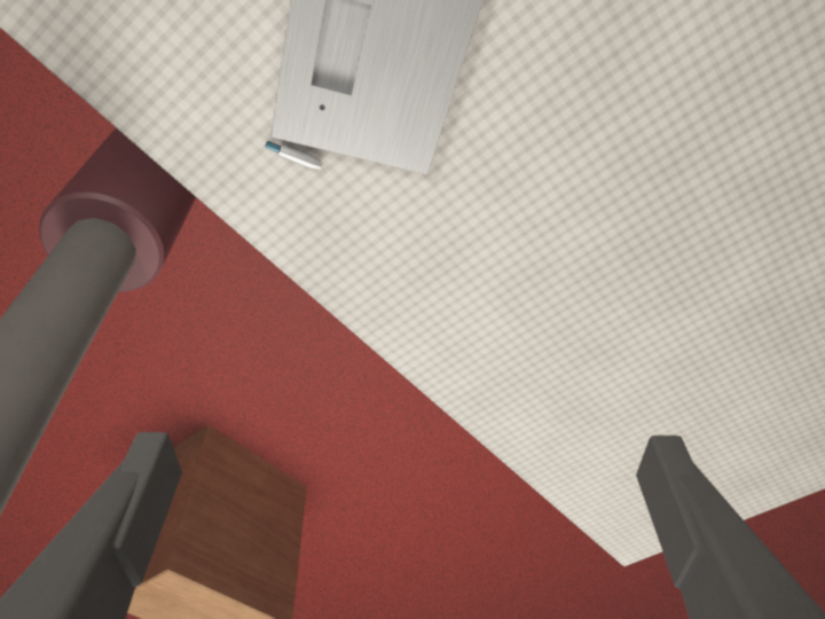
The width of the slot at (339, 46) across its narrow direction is 2.7 cm.
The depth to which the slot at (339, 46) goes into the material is 0.7 cm.
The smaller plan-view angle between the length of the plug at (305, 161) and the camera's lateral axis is 25 degrees.
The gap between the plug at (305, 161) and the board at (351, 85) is 0.9 cm.
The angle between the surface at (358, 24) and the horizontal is 0 degrees.
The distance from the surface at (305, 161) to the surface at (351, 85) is 6.5 cm.
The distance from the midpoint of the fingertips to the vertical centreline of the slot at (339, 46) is 3.4 cm.
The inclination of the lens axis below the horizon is 51 degrees.
